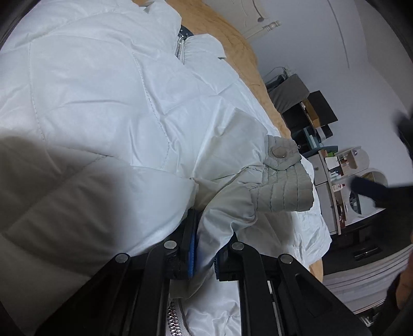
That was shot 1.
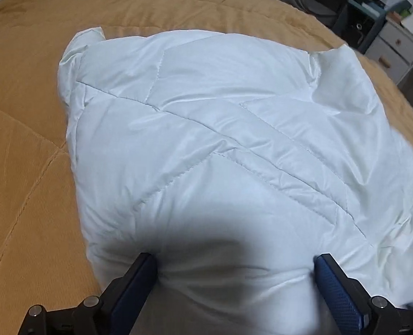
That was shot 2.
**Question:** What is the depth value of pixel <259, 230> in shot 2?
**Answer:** About 10.2 centimetres

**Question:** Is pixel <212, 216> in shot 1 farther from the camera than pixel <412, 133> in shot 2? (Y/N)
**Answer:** N

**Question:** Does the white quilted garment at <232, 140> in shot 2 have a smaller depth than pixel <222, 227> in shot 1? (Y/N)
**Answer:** N

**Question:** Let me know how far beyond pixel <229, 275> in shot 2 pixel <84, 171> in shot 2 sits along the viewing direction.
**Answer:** About 3.3 centimetres

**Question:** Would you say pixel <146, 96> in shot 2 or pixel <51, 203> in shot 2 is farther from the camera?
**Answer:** Pixel <51, 203> in shot 2

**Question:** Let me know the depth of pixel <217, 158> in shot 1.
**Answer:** About 13.7 centimetres

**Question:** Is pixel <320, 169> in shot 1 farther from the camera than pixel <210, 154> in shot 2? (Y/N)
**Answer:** Y

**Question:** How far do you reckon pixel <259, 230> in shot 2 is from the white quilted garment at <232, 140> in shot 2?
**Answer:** About 5.7 centimetres

